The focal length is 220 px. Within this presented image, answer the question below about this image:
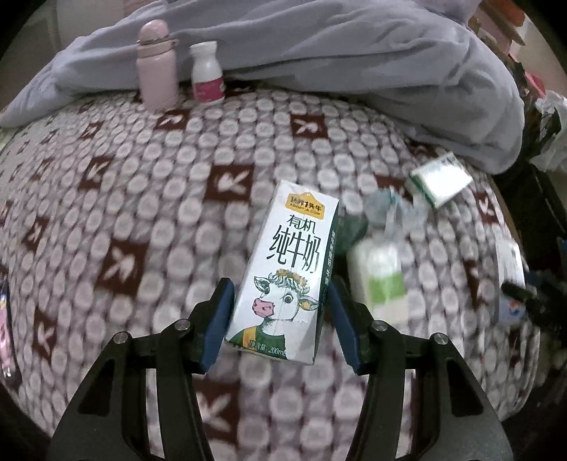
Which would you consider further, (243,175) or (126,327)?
(243,175)

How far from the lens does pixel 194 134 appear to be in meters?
0.252

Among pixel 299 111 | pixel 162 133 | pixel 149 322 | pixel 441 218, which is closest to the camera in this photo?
pixel 149 322

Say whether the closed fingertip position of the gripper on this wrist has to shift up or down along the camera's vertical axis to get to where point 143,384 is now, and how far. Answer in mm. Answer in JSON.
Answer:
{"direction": "down", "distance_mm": 23}

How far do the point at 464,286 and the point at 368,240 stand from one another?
0.447 feet

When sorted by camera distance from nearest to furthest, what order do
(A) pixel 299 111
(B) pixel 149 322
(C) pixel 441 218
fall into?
1. (B) pixel 149 322
2. (C) pixel 441 218
3. (A) pixel 299 111

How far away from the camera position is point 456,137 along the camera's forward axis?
9.02 inches

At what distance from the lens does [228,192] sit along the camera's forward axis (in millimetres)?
219

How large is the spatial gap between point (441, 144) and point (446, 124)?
0.042 meters

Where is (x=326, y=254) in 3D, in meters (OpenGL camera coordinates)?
(0.024, -0.011, -0.112)

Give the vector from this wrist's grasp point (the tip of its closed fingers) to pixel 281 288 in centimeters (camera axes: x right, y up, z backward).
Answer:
(0.1, 0.9, 3.1)

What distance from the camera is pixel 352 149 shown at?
0.847ft

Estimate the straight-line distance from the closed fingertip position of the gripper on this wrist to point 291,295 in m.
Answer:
0.033

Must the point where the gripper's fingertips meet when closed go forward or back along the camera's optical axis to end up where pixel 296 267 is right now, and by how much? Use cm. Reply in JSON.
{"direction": "back", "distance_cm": 2.6}

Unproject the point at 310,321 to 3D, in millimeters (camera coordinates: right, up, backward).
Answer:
(14, -42, -96)

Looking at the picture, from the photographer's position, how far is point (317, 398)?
12.8cm

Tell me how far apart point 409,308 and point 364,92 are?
29.0 centimetres

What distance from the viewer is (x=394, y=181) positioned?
23.7 cm

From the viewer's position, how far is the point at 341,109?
0.969 feet

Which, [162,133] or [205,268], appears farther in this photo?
[162,133]

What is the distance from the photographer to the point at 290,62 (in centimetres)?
24.4

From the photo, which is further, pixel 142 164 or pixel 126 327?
pixel 142 164

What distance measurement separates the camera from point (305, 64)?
241mm

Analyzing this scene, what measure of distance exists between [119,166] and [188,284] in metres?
0.187

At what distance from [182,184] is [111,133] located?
0.202 metres

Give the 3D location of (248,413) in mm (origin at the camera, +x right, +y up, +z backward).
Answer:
(-24, -133, -119)

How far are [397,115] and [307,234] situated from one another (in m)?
0.298
